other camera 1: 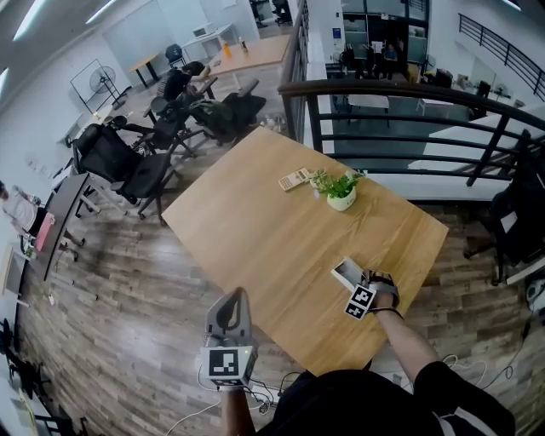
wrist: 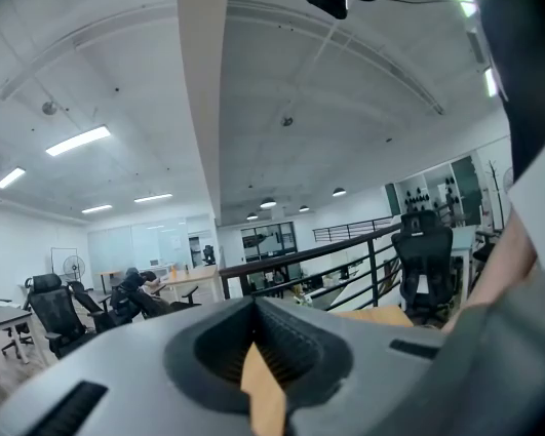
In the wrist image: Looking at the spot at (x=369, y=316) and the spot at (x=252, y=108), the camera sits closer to the spot at (x=369, y=316).
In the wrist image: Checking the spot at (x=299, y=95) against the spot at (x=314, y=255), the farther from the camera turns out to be the spot at (x=299, y=95).
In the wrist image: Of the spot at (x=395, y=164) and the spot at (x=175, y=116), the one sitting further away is the spot at (x=395, y=164).
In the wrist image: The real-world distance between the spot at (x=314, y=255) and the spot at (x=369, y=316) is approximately 0.74 m.
